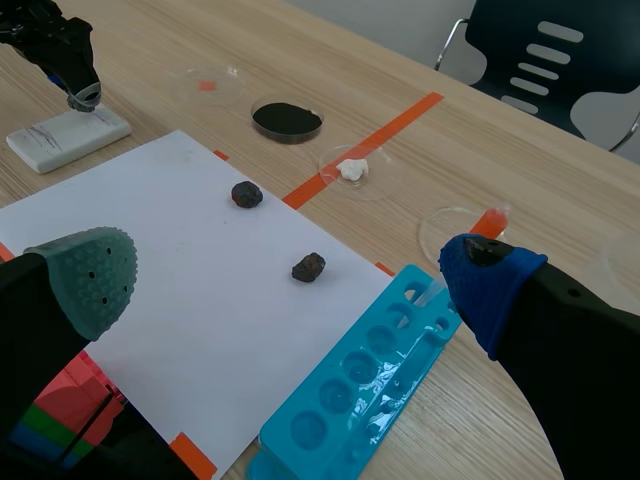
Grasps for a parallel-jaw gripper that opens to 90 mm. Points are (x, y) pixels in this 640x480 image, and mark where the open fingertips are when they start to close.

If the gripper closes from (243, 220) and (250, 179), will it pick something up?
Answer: Yes

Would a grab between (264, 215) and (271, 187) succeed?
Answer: No

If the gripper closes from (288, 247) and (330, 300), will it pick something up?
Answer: Yes

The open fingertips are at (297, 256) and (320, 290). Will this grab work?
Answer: Yes

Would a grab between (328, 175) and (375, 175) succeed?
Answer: Yes

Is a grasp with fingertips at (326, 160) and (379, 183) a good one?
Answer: Yes

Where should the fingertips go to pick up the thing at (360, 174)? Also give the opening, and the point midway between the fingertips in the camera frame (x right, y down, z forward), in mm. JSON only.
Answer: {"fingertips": [[327, 166], [376, 177]], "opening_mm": 54, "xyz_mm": [27, -71, 424]}

